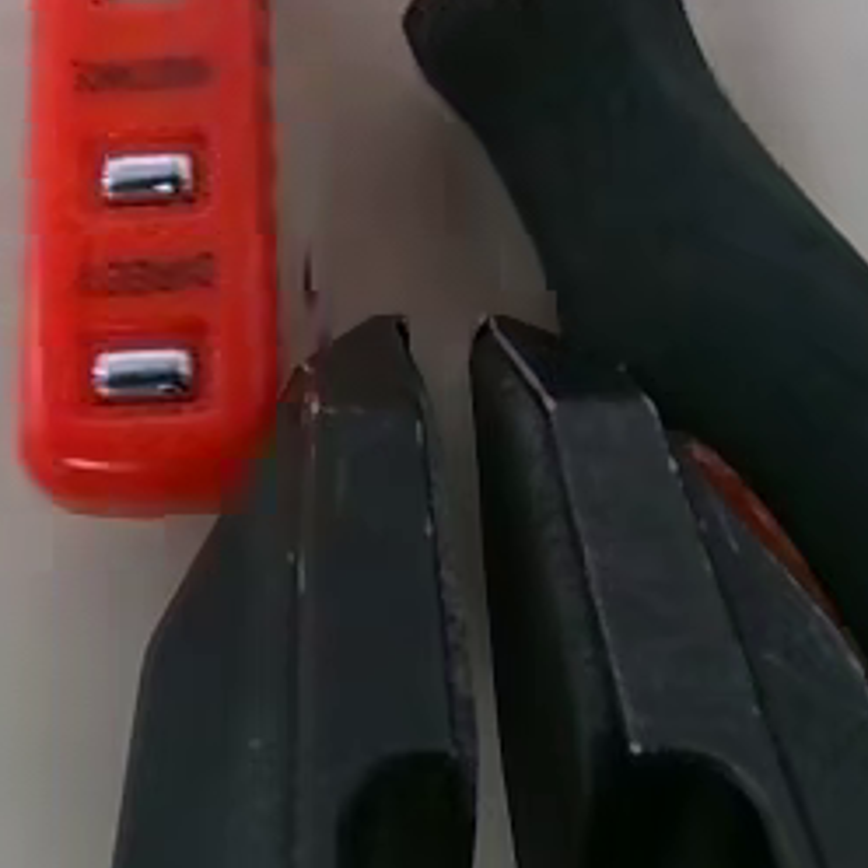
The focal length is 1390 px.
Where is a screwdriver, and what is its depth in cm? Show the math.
Location: (694, 264)
Endpoints: (595, 351), (811, 207)
Size in the image = √((811 − 595)² + (351 − 207)²) = 260 px
Actual size ≈ 1.7 cm
Distance from the camera = focal length × actual size / size in the image = 1390 × 1.7 / 260 = 9.1 cm
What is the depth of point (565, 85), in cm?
9.5
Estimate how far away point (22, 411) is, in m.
0.088
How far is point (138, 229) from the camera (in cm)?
9.1
